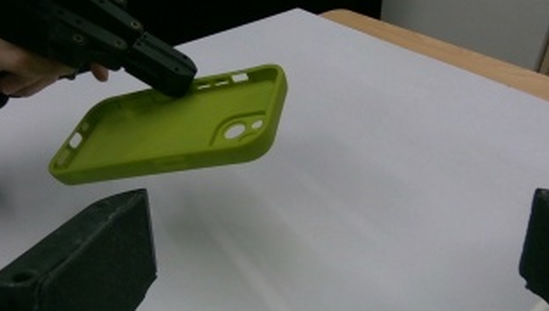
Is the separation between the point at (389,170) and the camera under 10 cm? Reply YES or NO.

NO

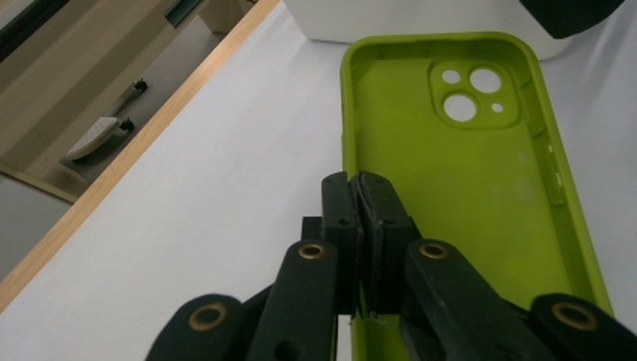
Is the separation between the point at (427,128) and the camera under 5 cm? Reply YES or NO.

NO

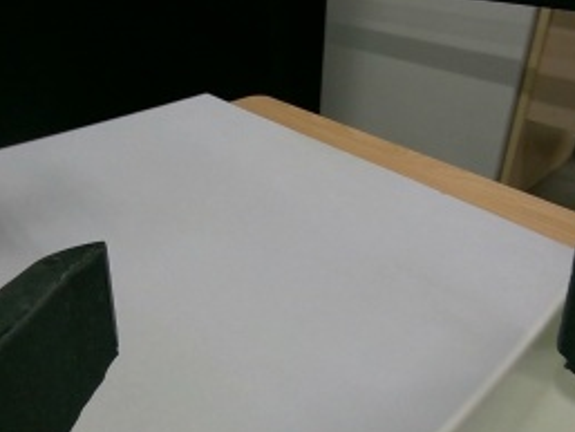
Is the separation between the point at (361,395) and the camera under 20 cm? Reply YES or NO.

NO

